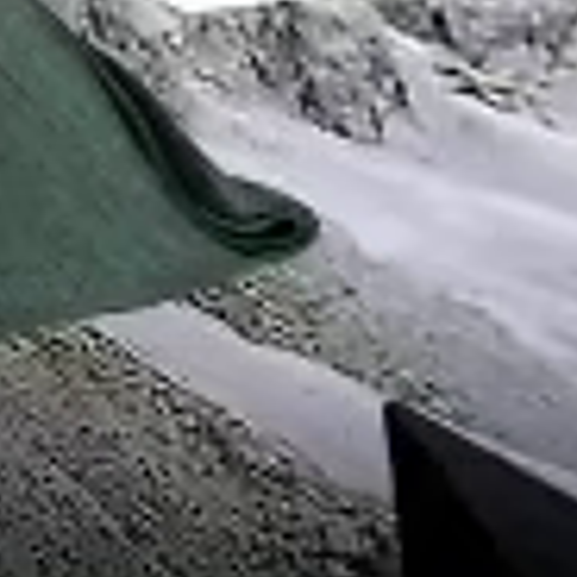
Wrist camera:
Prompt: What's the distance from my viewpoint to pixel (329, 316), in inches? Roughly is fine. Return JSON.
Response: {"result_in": 13}

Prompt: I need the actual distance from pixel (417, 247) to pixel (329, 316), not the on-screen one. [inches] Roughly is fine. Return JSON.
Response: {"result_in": 1}

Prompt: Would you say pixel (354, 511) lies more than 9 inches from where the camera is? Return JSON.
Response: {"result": true}

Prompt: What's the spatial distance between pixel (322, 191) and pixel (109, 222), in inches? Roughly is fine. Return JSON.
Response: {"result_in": 2}

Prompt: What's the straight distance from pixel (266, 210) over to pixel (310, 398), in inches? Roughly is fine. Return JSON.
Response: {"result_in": 2}

